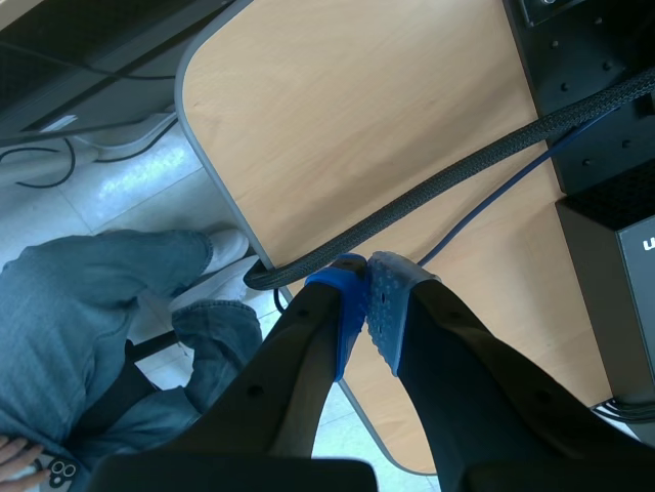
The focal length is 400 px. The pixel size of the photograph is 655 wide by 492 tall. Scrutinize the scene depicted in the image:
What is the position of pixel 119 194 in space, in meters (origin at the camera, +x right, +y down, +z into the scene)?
(-0.553, -0.157, 1.046)

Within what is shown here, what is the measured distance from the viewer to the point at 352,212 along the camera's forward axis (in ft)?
1.06

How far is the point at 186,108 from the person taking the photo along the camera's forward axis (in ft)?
0.97

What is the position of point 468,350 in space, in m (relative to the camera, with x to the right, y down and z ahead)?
(0.027, 0.019, 0.078)

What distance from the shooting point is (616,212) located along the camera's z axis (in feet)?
0.88

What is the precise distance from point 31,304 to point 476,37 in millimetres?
658

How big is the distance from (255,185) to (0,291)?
49.9cm

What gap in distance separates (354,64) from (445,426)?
261 mm

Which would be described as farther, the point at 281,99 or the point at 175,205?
the point at 175,205

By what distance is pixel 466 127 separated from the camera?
299mm

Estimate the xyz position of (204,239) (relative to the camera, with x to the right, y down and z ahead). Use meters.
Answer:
(-0.310, -0.036, 0.987)

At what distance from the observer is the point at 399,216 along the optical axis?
0.29 metres

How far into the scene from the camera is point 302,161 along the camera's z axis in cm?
30.9

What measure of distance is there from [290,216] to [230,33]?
0.449 ft

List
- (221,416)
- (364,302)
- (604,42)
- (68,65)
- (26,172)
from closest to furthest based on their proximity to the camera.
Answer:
(221,416), (364,302), (604,42), (68,65), (26,172)

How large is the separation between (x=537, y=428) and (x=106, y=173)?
1164 millimetres

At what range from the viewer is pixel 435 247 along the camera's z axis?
1.091 feet

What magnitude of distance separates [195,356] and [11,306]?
1.387 ft

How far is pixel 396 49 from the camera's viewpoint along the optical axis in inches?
11.03

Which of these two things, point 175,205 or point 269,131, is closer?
point 269,131

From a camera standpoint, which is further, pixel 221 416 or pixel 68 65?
pixel 68 65

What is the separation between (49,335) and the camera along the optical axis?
1.973ft

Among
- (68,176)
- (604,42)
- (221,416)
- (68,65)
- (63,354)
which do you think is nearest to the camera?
(221,416)
